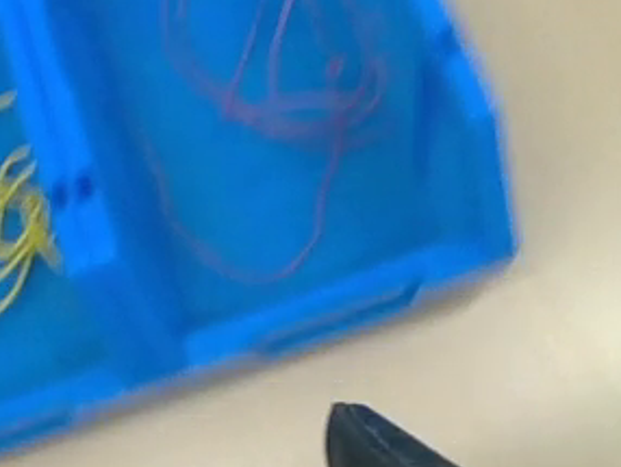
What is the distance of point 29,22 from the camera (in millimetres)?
337

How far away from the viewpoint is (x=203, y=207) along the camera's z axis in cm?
42.1

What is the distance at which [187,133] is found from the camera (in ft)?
1.422

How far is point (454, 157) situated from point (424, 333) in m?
0.092

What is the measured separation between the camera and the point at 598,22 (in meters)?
0.437

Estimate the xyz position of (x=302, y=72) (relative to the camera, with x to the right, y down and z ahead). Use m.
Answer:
(-0.005, -0.079, 0.438)

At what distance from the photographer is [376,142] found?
0.424 meters

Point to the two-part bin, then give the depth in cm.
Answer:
[59, 203], 31.1 cm

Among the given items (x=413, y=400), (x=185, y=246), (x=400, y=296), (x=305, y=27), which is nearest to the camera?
(x=400, y=296)

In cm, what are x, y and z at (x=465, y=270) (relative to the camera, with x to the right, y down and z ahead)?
(6.0, 1.5, 34.9)

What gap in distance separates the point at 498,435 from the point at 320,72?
19.3 cm

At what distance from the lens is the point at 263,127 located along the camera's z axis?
1.414 ft

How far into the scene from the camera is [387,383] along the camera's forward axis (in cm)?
39.0

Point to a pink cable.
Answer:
[265, 74]

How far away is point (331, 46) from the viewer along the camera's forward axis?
0.442 meters

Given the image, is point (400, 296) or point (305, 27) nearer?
point (400, 296)

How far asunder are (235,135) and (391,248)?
96 mm

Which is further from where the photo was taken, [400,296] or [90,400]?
[400,296]

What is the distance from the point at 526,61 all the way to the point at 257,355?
19.4 centimetres
